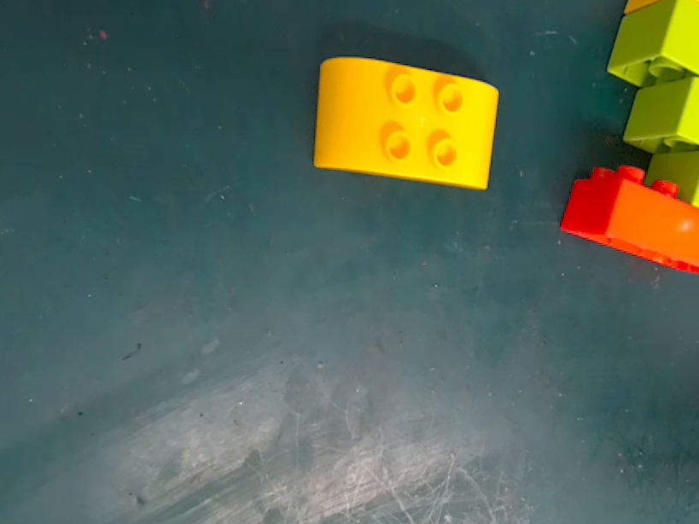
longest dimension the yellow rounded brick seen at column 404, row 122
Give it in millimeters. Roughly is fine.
59 mm
